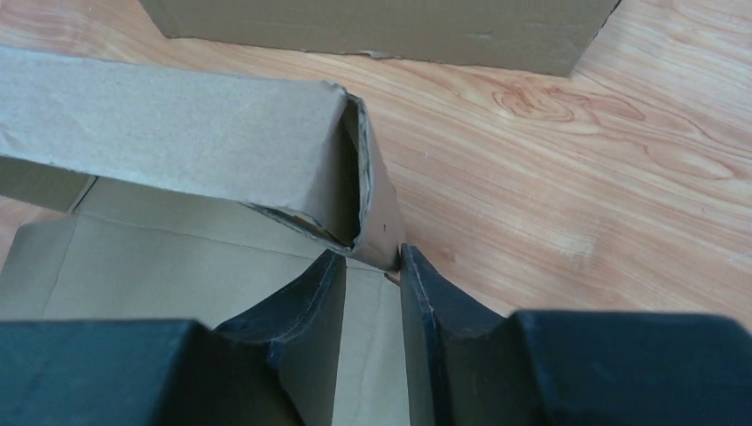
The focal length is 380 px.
TCP approach distance the cardboard at (518,35)	114mm
the paper box at (215,172) sideways correction	left: 27mm
the cardboard at (518,35) L/R of the jaws	right
